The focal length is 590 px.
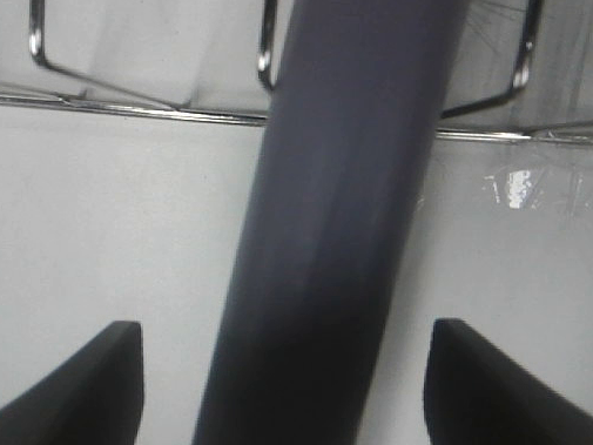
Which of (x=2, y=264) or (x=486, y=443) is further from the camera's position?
(x=2, y=264)

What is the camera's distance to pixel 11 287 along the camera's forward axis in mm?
222

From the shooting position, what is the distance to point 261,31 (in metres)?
0.197

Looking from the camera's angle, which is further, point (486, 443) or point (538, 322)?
point (538, 322)

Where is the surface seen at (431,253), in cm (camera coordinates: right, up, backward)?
(4.8, -1.1, -21.1)

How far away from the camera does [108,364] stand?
96 mm

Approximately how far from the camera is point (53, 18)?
201mm

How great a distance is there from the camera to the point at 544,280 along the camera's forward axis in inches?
8.28

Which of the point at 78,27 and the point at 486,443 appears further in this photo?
the point at 78,27

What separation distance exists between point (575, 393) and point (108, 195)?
0.183m

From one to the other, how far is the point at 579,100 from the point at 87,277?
183 millimetres

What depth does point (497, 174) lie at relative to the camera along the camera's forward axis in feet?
0.671

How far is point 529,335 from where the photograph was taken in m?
0.214

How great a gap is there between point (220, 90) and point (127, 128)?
36 millimetres

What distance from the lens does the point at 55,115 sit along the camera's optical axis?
0.684 feet

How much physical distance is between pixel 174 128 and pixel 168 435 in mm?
118

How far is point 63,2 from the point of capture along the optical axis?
0.200m

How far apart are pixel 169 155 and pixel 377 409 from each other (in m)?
0.122

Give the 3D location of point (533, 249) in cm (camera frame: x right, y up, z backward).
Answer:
(8.3, -0.9, -20.9)

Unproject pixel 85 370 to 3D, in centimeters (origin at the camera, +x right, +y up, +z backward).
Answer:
(-3.3, -2.3, -9.3)

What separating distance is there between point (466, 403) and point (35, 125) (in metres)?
0.176
